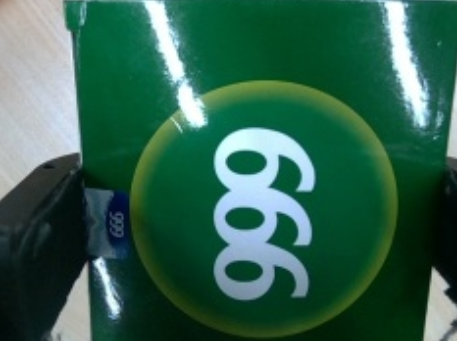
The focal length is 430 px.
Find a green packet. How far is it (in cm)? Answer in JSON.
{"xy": [265, 100], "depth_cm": 8.0}
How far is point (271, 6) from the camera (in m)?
0.076
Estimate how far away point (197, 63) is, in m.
0.079
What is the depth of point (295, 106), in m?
0.080
